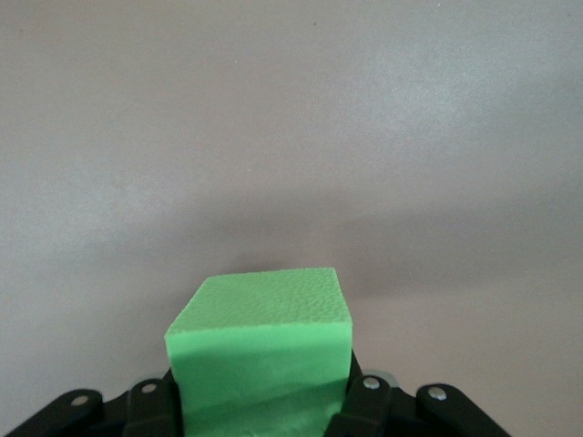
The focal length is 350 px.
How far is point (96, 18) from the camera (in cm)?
25.8
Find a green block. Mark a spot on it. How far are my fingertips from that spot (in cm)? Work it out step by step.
Where the fingertips would meet: pixel (270, 348), depth ≈ 16.4 cm
Green block: pixel (260, 343), depth ≈ 10.9 cm
Ahead = object depth − fingertip depth = 10.9 − 16.4 = -5.5 cm
Right of the fingertips ≈ 0.0 cm
Down from the fingertips ≈ -2.1 cm
Straight-line distance = √(ahead² + right² + down²) = √((-5.5)² + 0.0² + (-2.1)²) = 5.9 cm
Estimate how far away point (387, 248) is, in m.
0.266
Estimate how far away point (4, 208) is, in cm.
28.9
